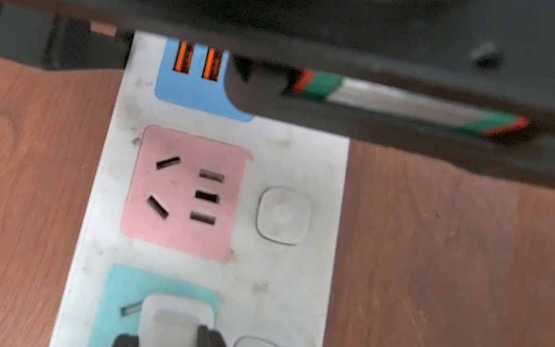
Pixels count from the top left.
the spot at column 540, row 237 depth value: 18 cm.
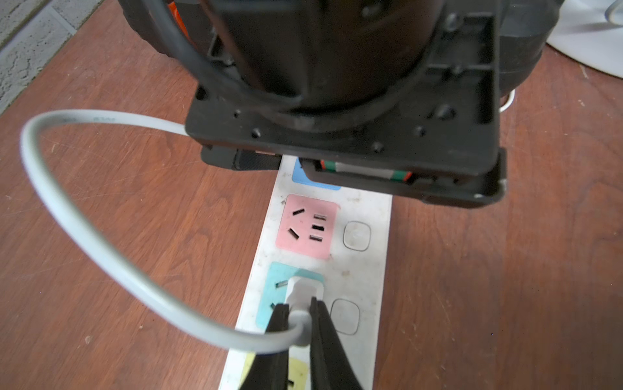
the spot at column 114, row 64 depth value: 28 cm.
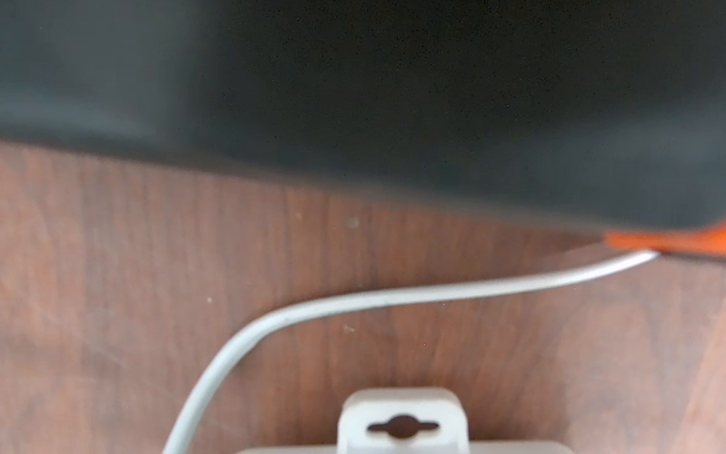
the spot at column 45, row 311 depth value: 10 cm.
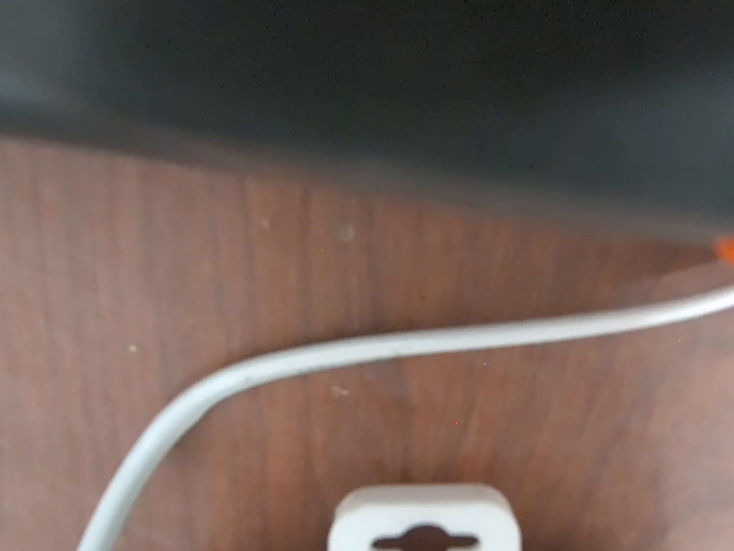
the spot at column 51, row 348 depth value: 9 cm.
